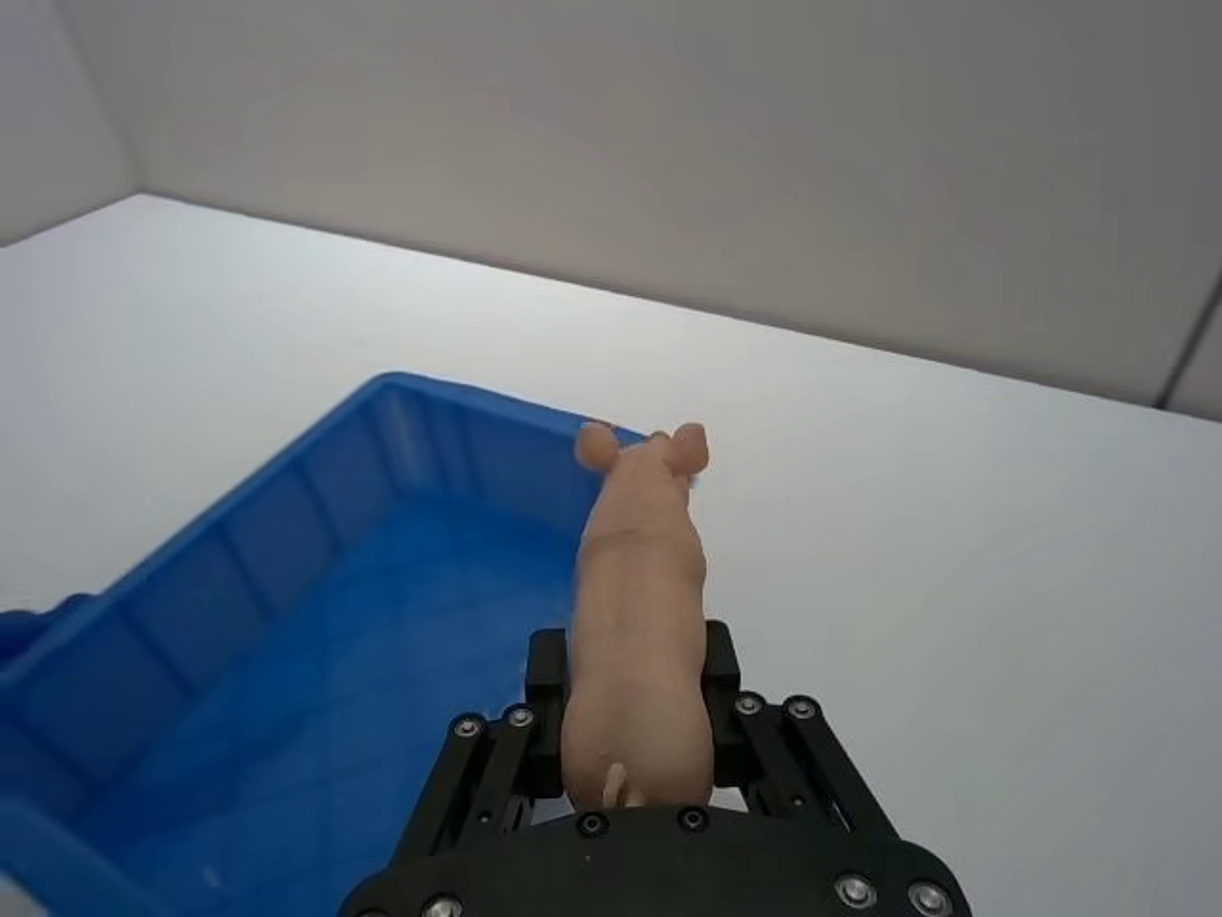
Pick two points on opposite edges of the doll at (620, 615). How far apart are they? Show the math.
Real span: about 2.7 cm
Edges: (573, 615), (703, 615)
Span in the image = 703 - 573 = 130 px
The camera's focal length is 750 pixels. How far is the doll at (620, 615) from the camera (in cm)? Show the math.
Depth = focal length * real span / span in the image = 750 * 2.7 / 130 = 15.6 cm
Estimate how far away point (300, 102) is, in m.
0.644
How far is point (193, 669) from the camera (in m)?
0.319
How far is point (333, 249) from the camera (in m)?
0.681
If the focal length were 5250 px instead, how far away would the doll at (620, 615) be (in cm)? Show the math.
Depth = focal length * real span / span in the image = 5250 * 2.7 / 130 = 109.0 cm
